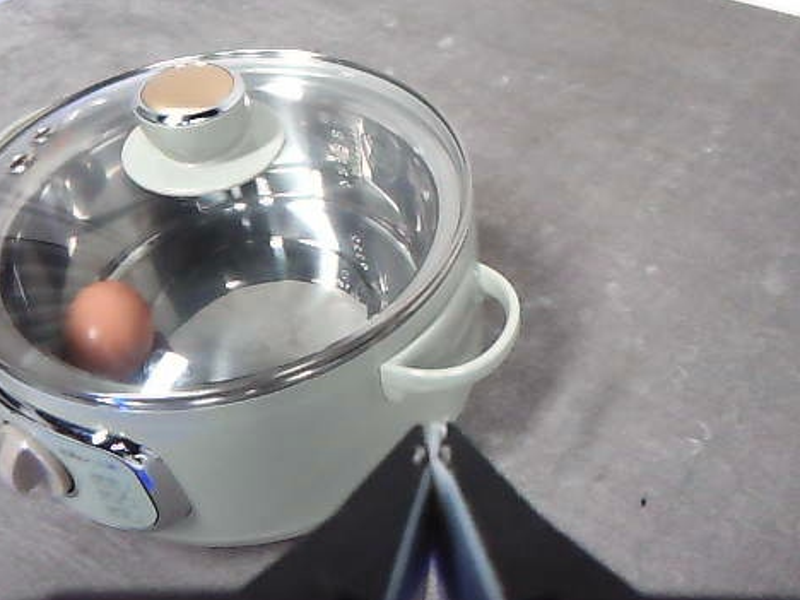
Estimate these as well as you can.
<question>How far back from the lens is the egg?</question>
<answer>14.9 inches</answer>
<question>I'd like to know the distance between the lid at (212, 224) and the egg at (106, 322).</question>
<answer>3.8 inches</answer>
<question>0.8 inches wide hole, the knob at (28, 464) pass or not
(yes/no)</question>
<answer>no</answer>
<question>Is it the pot or the knob at (28, 464) that's farther from the camera?</question>
<answer>the pot</answer>
